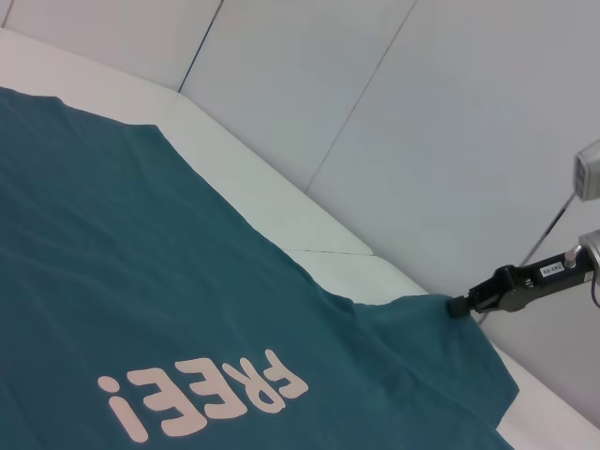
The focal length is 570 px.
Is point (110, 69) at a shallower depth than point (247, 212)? No
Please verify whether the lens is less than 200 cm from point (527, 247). Yes
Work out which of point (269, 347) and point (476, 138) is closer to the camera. Point (269, 347)
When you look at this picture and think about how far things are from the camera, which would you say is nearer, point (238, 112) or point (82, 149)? Point (82, 149)
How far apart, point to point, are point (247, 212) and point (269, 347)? 30.6 cm
